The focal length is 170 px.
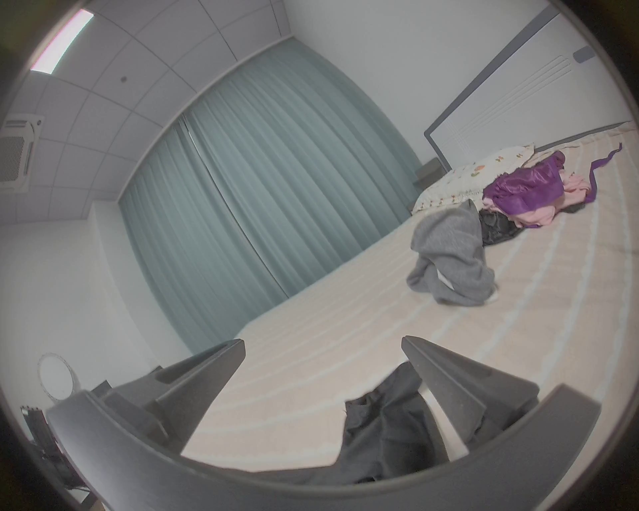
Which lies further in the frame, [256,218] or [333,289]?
[256,218]

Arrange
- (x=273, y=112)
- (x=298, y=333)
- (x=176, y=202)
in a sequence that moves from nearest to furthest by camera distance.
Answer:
(x=298, y=333) → (x=273, y=112) → (x=176, y=202)

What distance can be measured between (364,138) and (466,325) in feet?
5.342

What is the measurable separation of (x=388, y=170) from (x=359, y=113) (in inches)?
24.01

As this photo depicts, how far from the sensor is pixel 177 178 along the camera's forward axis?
145.9 cm

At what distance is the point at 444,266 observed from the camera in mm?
246

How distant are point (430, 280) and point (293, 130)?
163.2cm

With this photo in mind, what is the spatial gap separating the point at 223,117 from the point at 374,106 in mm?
1517

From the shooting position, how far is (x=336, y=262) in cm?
145.9

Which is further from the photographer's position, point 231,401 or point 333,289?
point 333,289

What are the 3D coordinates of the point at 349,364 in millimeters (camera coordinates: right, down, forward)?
(54, 190, 270)

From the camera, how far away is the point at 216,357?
0.063 m

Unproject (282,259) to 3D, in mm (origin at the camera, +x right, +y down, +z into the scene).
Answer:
(-318, 32, 1489)

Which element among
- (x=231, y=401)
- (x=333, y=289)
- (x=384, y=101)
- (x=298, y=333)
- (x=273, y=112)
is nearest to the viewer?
(x=231, y=401)

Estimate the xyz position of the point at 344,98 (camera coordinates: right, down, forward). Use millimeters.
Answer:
(241, -1488, 1266)

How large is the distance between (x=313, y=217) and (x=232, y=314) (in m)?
1.266

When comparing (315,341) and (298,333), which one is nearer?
(315,341)

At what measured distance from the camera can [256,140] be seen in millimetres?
1365

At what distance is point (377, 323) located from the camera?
333mm

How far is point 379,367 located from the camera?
0.226 m

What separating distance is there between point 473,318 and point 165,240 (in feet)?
7.908

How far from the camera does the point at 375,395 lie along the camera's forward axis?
0.543 ft

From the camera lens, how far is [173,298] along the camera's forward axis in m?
1.651
